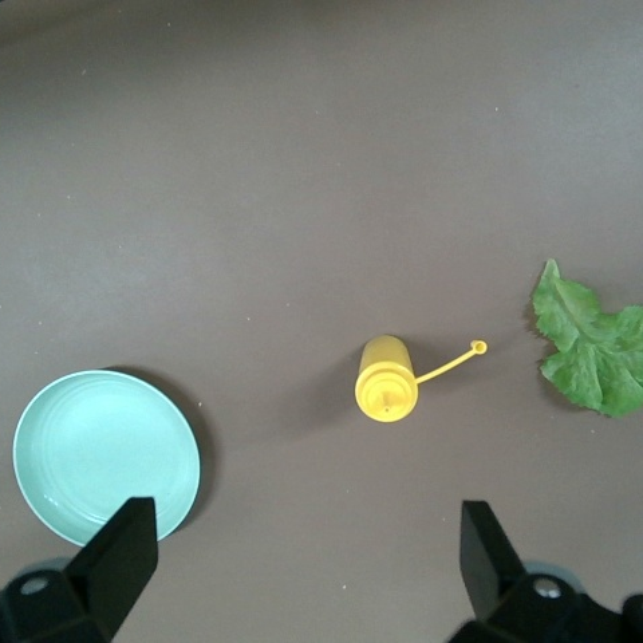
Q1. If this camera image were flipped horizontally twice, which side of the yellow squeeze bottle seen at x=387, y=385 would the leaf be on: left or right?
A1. right

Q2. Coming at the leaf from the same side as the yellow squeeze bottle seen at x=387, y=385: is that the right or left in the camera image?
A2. left

